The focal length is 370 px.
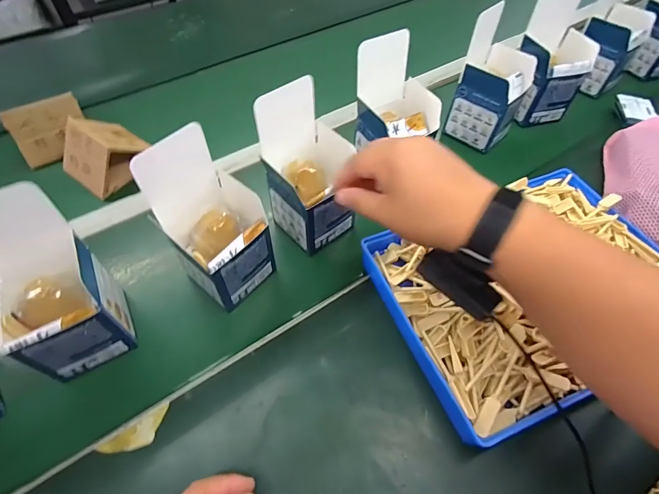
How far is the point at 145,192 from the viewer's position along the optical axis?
34.6cm

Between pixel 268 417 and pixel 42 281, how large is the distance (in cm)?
25.2

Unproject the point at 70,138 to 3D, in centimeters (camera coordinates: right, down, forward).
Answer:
(-38.0, -15.9, 52.3)

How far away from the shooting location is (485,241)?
27.3 cm

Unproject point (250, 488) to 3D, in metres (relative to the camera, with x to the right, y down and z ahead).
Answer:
(-0.064, 0.193, 0.307)

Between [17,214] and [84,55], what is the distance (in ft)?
3.433

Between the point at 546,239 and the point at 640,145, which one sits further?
the point at 640,145

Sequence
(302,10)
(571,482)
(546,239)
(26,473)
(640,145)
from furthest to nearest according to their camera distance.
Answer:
1. (302,10)
2. (640,145)
3. (26,473)
4. (571,482)
5. (546,239)

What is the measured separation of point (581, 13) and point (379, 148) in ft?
2.073

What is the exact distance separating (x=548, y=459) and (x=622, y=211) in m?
0.314

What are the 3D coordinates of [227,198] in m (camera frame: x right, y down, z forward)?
(-0.120, -0.058, 0.427)

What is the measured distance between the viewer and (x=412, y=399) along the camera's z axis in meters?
0.386

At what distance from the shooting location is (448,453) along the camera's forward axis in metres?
0.363

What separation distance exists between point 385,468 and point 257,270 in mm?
234

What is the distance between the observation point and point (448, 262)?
29.9cm

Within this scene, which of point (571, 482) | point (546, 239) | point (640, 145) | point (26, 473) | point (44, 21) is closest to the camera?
point (546, 239)

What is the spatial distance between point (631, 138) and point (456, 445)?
1.641 feet

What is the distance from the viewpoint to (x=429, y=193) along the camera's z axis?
0.940 ft

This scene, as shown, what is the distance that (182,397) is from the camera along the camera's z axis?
382 mm

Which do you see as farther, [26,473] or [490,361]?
[26,473]

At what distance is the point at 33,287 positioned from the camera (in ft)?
1.130

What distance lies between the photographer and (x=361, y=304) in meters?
0.442
